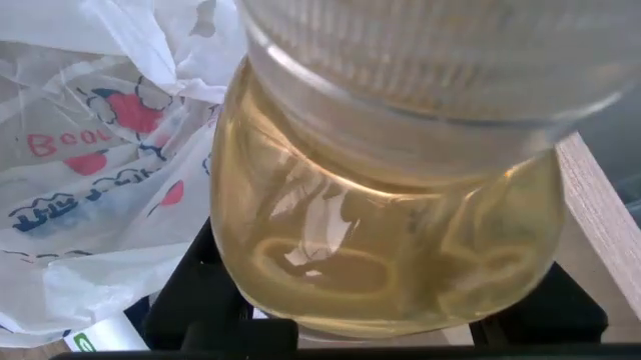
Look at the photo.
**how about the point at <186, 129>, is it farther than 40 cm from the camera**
No.

